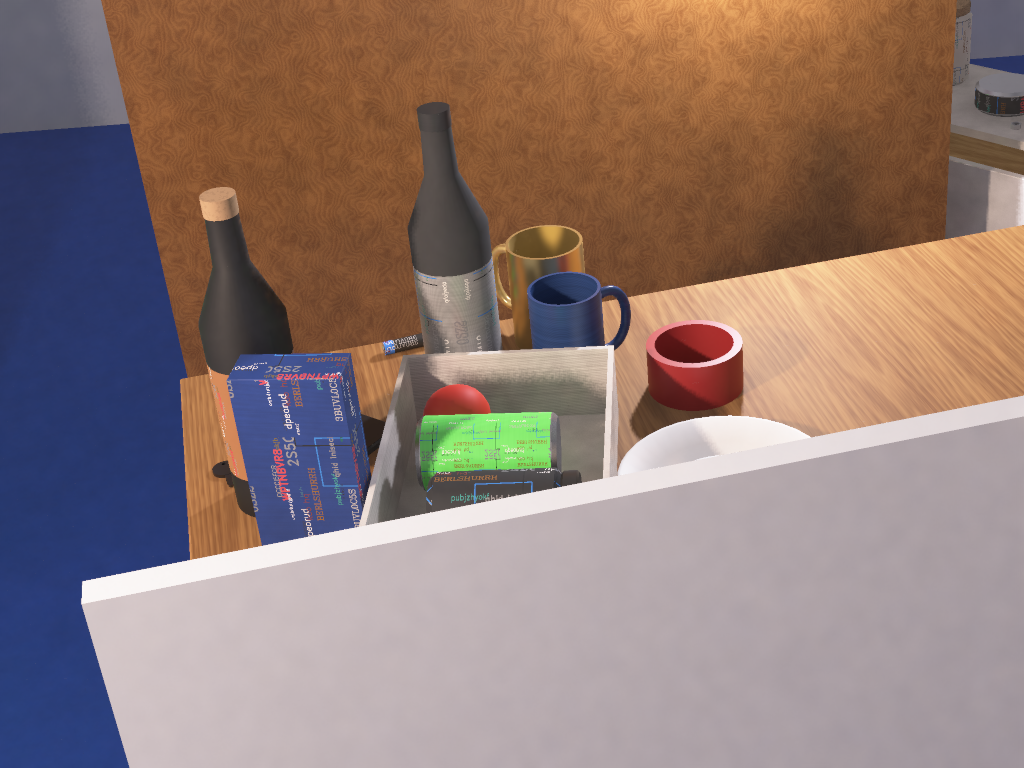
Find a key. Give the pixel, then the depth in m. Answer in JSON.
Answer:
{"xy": [223, 472], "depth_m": 1.507}

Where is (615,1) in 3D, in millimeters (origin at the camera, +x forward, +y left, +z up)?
(1826, -118, 436)

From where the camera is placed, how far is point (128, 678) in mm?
864

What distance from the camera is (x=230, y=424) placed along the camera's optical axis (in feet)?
4.582

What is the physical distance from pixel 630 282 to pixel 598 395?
1.674 ft

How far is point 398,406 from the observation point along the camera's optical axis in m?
1.457

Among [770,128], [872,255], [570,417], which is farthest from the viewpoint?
[770,128]

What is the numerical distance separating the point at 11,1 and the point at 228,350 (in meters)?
3.786

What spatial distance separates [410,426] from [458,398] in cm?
8.9

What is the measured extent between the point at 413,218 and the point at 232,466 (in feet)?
0.926

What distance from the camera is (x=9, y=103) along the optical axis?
4919 millimetres

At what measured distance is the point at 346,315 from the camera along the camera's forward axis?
1.950 meters

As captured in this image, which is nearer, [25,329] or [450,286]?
[450,286]

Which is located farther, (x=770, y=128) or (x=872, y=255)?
(x=770, y=128)

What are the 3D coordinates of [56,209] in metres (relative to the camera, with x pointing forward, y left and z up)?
(4.413, 1.254, 0.481)

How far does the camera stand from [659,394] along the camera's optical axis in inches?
60.64

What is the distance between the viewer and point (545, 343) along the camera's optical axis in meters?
1.537

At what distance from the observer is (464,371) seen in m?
1.519
